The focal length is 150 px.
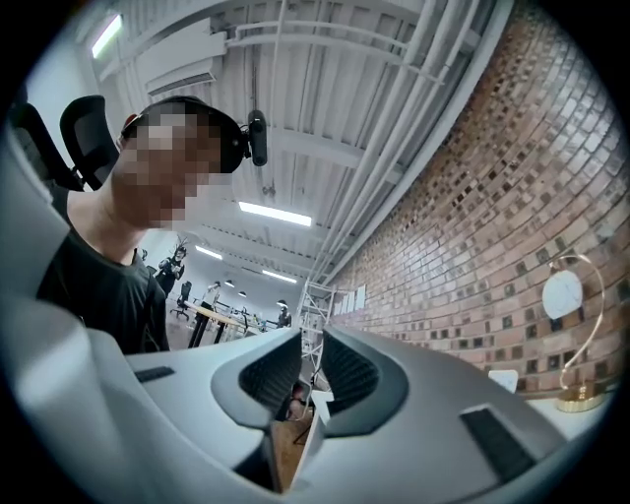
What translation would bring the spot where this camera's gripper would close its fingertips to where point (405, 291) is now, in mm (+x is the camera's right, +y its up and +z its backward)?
(690, -266, -890)

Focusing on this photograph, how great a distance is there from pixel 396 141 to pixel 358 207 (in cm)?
90.9

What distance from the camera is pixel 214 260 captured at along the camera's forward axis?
431.8cm

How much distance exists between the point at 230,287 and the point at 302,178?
380.2 centimetres

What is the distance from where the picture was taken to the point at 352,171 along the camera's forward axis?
1.84m

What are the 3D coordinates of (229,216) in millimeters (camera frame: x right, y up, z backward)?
(-2093, 831, -3340)

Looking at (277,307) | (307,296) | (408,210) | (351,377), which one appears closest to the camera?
(351,377)

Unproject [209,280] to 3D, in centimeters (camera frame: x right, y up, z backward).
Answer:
(-334.4, -96.9, -409.6)

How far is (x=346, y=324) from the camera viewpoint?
186.9cm

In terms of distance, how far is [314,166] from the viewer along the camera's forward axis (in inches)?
76.15

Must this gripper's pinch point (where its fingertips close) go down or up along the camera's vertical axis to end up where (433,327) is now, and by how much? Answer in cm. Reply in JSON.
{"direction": "down", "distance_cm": 38.3}

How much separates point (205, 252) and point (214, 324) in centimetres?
232.1

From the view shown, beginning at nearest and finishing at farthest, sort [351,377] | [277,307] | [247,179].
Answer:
[351,377], [247,179], [277,307]

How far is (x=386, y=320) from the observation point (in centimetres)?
109.7

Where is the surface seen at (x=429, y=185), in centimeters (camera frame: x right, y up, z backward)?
(93.2, 51.9, -96.9)

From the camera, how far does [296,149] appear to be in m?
1.56

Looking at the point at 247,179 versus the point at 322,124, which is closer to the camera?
the point at 322,124

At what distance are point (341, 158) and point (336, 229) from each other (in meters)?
1.26

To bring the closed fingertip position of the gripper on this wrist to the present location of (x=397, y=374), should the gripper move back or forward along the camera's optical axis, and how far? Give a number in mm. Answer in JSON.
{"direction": "back", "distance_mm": 58}

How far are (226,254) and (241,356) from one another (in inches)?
200.29

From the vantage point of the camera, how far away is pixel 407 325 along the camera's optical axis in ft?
2.81

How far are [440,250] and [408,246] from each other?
1.193 ft

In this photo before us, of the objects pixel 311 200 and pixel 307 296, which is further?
pixel 307 296

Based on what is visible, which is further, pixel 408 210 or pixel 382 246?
pixel 382 246

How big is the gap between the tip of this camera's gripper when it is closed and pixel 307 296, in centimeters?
299.2

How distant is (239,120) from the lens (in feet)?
4.90

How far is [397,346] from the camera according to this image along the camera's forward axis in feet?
0.22
